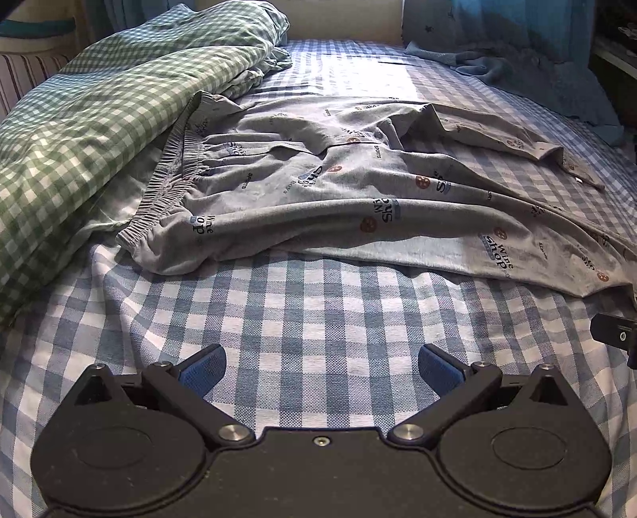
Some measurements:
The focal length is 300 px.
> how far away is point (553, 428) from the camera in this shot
49 millimetres
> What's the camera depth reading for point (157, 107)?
287 millimetres
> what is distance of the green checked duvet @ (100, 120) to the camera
238 millimetres
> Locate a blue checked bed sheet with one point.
(319, 311)
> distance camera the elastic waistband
302 millimetres
